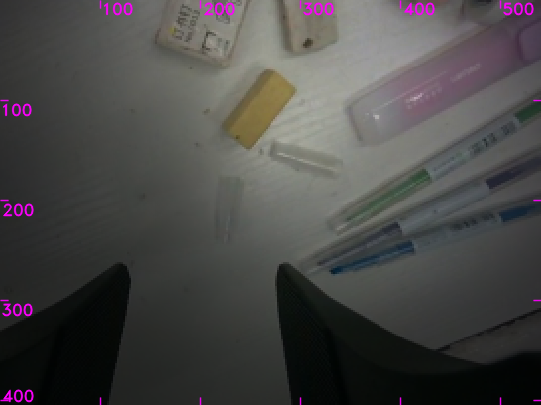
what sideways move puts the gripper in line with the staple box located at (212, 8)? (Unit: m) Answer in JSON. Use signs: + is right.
{"right_m": 0.006}

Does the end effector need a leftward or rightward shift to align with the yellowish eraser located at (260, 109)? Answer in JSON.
{"value": "right"}

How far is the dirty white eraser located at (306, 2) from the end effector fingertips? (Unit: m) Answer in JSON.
{"value_m": 0.123}

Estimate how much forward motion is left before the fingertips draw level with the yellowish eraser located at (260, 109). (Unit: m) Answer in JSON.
{"value_m": 0.070}

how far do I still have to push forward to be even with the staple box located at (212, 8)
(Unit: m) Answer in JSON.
{"value_m": 0.091}

